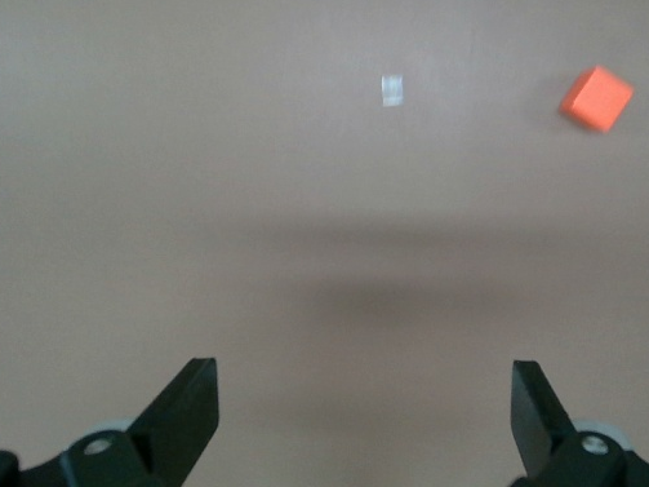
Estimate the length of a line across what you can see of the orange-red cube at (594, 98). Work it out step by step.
Physical size: about 6.0 cm
Opposite edges: (573, 84), (619, 115)
Size in the image = sqrt((619 - 573)^2 + (115 - 84)^2) = 55 px
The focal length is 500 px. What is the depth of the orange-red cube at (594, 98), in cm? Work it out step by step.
Distance = focal length * physical size / size in the image = 500 * 6.0 / 55 = 54.5 cm
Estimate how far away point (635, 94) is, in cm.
58.1
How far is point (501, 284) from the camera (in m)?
0.61
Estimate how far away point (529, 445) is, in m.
0.13
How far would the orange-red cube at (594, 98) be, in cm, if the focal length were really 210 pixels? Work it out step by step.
Distance = focal length * physical size / size in the image = 210 * 6.0 / 55 = 22.9 cm
